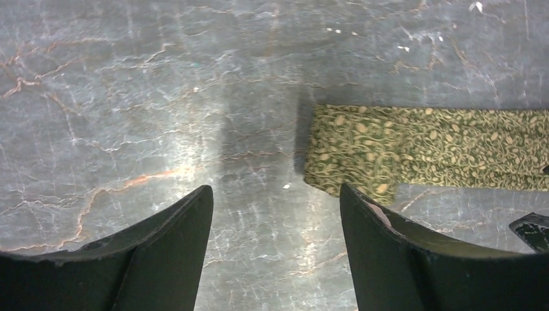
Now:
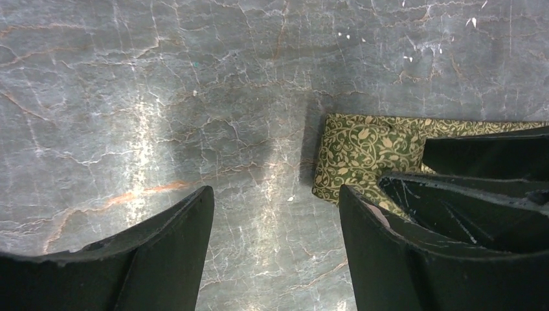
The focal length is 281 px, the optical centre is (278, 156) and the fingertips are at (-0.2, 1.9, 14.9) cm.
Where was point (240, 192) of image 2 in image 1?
[238, 178]
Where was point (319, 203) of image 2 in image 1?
[314, 192]
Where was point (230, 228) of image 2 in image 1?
[230, 211]
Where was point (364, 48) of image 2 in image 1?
[355, 41]
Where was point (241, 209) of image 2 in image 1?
[240, 194]
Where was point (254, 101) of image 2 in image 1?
[249, 95]
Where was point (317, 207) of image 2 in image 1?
[313, 195]
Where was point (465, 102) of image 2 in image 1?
[474, 89]
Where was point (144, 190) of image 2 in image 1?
[154, 174]
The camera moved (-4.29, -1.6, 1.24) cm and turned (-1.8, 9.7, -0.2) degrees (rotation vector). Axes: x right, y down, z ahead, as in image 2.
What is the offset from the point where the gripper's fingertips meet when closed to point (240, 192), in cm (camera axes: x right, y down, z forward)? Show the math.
In image 1: (238, 178)
Lens distortion: small
Without the rotation = (238, 178) rotated by (1.8, -9.7, 0.2) degrees = (188, 170)
Shift in x = 188 - 240 = -52 px
Pixels from centre = 188 - 278 = -90 px
Depth = (focal length * move right - pixels from centre * move ahead) / shift = (281 * (-4.29) - (-90) * 1.24) / (-52) = (-1205.49 - (-111.6)) / (-52) = -1093.89 / (-52) = 21.0 cm
Right of the camera = (x - centre x) * depth / focal length = (240 - 278) * 21.0 / 281 = -2.8 cm
Down from the camera = (y - centre y) * depth / focal length = (192 - 156) * 21.0 / 281 = 2.7 cm
From the fingertips = (right, down, depth) - fingertips = (-2.8, 2.7, 21.0) - (-0.2, 1.9, 14.9) = (-2.6, 0.8, 6.1) cm
If I closed now, would that point be between the fingertips? no
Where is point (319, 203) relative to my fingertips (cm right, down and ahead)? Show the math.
In image 1: (314, 192)
Lens distortion: small
Without the rotation = (314, 192) rotated by (1.8, -9.7, 0.2) degrees = (266, 183)
Shift in x = 266 - 319 = -53 px
Pixels from centre = 266 - 278 = -12 px
Depth = (focal length * move right - pixels from centre * move ahead) / shift = (281 * (-4.29) - (-12) * 1.24) / (-53) = (-1205.49 - (-14.88)) / (-53) = -1190.61 / (-53) = 22.5 cm
Right of the camera = (x - centre x) * depth / focal length = (319 - 278) * 22.5 / 281 = 3.3 cm
Down from the camera = (y - centre y) * depth / focal length = (203 - 156) * 22.5 / 281 = 3.8 cm
From the fingertips = (right, down, depth) - fingertips = (3.3, 3.8, 22.5) - (-0.2, 1.9, 14.9) = (3.5, 1.9, 7.6) cm
If I closed now, would that point be between the fingertips? no
